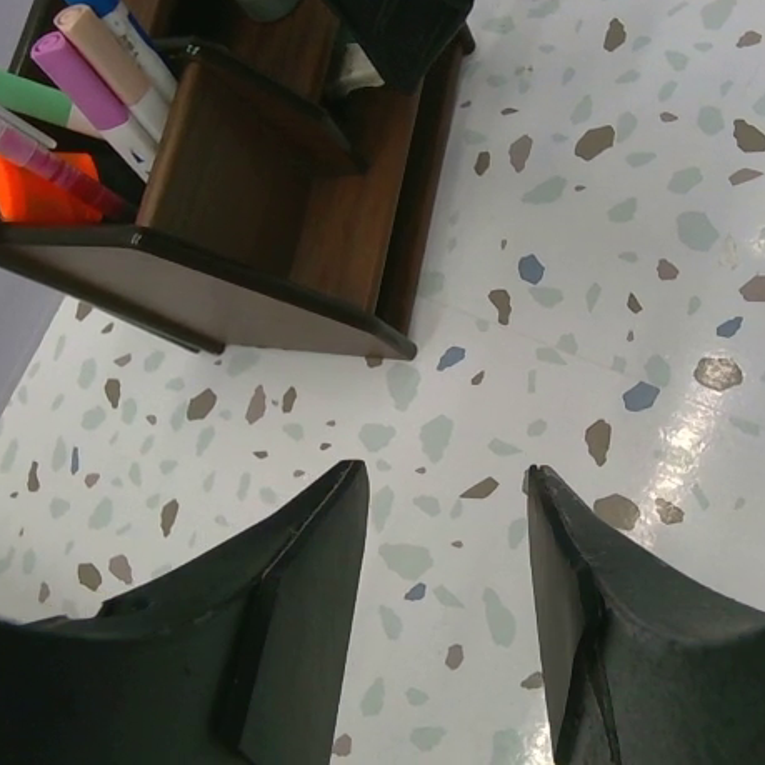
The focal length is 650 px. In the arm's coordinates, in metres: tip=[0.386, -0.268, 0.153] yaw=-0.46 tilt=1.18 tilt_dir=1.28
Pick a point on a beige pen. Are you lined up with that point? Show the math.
Beige pen: pixel (84, 30)
Going straight down, the gripper lands at: (587, 522)
Error right in the picture ≈ -0.114 m
Error up in the picture ≈ 0.143 m
Picture right, in the arm's axes = (cos(yaw), sin(yaw)) = (cos(-0.46), sin(-0.46)) = (0.896, -0.444)
Picture up, in the arm's axes = (-sin(yaw), cos(yaw)) = (0.444, 0.896)
Move = error right × picture right + error up × picture up = -0.114 × (0.896, -0.444) + 0.143 × (0.444, 0.896) = (-0.039, 0.179) m
New position = tip + move = (0.386, -0.268) + (-0.039, 0.179) = (0.347, -0.089) m
Distance to move = √((-0.039)² + 0.179²) = 0.183 m
Lined up (within 0.02 m)? 0.183 ≥ 0.02, so no
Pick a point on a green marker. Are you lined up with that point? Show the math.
Green marker: pixel (17, 94)
Going straight down, the gripper lands at: (587, 522)
Error right in the picture ≈ -0.167 m
Error up in the picture ≈ 0.147 m
Picture right, in the arm's axes = (cos(yaw), sin(yaw)) = (cos(-0.46), sin(-0.46)) = (0.896, -0.444)
Picture up, in the arm's axes = (-sin(yaw), cos(yaw)) = (0.444, 0.896)
Move = error right × picture right + error up × picture up = -0.167 × (0.896, -0.444) + 0.147 × (0.444, 0.896) = (-0.084, 0.206) m
New position = tip + move = (0.386, -0.268) + (-0.084, 0.206) = (0.302, -0.062) m
Distance to move = √((-0.084)² + 0.206²) = 0.222 m
Lined up (within 0.02 m)? 0.222 ≥ 0.02, so no
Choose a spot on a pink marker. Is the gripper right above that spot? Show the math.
Pink marker: pixel (55, 55)
Going straight down, the gripper lands at: (587, 522)
Error right in the picture ≈ -0.123 m
Error up in the picture ≈ 0.136 m
Picture right, in the arm's axes = (cos(yaw), sin(yaw)) = (cos(-0.46), sin(-0.46)) = (0.896, -0.444)
Picture up, in the arm's axes = (-sin(yaw), cos(yaw)) = (0.444, 0.896)
Move = error right × picture right + error up × picture up = -0.123 × (0.896, -0.444) + 0.136 × (0.444, 0.896) = (-0.050, 0.176) m
New position = tip + move = (0.386, -0.268) + (-0.050, 0.176) = (0.336, -0.092) m
Distance to move = √((-0.050)² + 0.176²) = 0.183 m
Lined up (within 0.02 m)? 0.183 ≥ 0.02, so no
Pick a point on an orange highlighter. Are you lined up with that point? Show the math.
Orange highlighter: pixel (25, 199)
Going straight down, the gripper lands at: (587, 522)
Error right in the picture ≈ -0.168 m
Error up in the picture ≈ 0.110 m
Picture right, in the arm's axes = (cos(yaw), sin(yaw)) = (cos(-0.46), sin(-0.46)) = (0.896, -0.444)
Picture up, in the arm's axes = (-sin(yaw), cos(yaw)) = (0.444, 0.896)
Move = error right × picture right + error up × picture up = -0.168 × (0.896, -0.444) + 0.110 × (0.444, 0.896) = (-0.102, 0.173) m
New position = tip + move = (0.386, -0.268) + (-0.102, 0.173) = (0.284, -0.095) m
Distance to move = √((-0.102)² + 0.173²) = 0.201 m
Lined up (within 0.02 m)? 0.201 ≥ 0.02, so no
